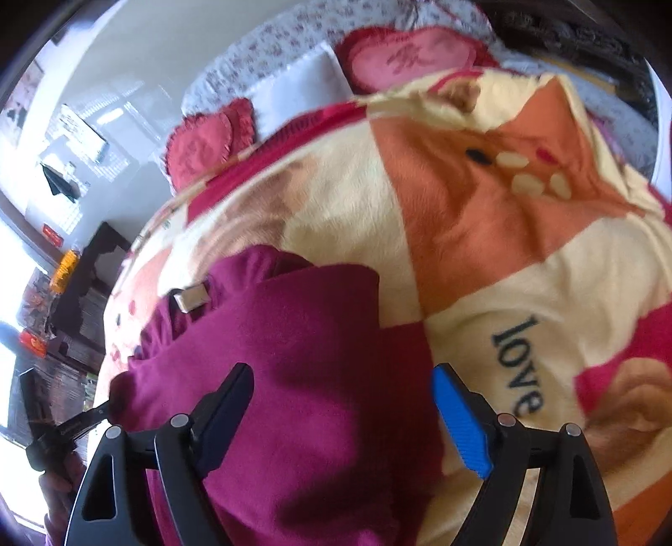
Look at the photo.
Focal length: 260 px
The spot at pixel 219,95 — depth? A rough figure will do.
59 cm.
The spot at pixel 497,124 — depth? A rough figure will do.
22 cm.
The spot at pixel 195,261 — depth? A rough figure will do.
25 cm.
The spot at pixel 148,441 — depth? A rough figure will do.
6 cm.
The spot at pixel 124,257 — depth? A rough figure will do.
143 cm.
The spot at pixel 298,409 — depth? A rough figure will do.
12 cm.
